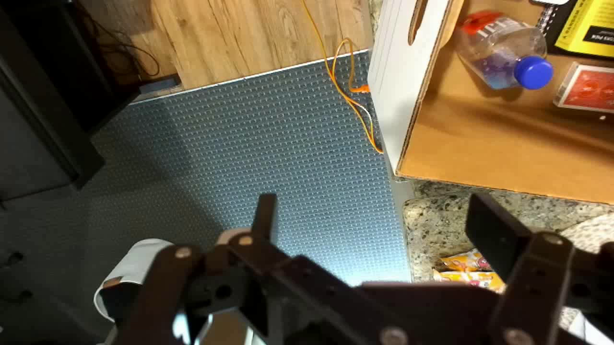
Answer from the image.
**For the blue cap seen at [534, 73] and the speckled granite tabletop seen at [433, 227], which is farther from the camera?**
The speckled granite tabletop.

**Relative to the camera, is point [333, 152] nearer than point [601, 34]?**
No.

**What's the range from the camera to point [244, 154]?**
146.2 cm.

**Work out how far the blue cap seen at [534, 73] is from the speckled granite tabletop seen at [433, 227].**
26.0 cm.

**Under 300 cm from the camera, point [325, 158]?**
Yes.

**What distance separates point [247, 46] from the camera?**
125.4 cm.

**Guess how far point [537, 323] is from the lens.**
7.3 cm.

